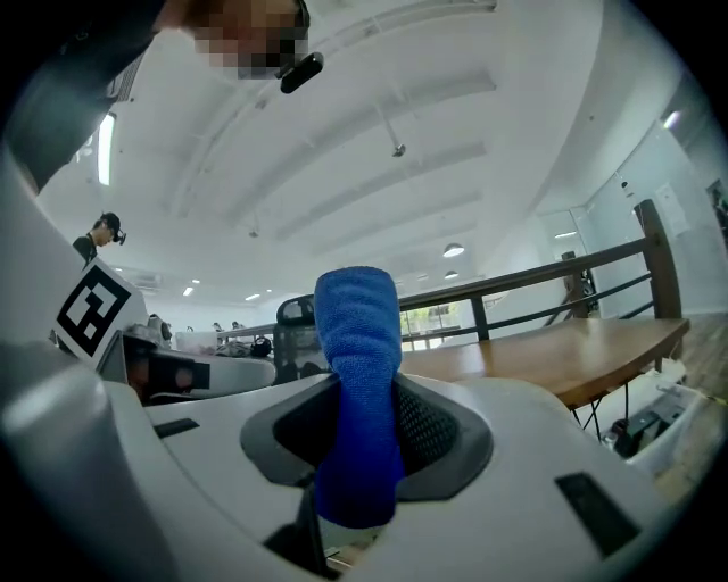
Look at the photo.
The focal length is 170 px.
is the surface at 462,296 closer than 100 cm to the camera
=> Yes.
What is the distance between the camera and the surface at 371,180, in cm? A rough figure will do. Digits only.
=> 306
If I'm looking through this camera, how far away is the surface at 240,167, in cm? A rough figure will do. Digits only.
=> 207
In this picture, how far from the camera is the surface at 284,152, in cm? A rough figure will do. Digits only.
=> 211
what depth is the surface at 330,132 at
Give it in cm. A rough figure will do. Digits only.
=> 197
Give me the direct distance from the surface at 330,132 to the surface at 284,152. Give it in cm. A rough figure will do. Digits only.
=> 78
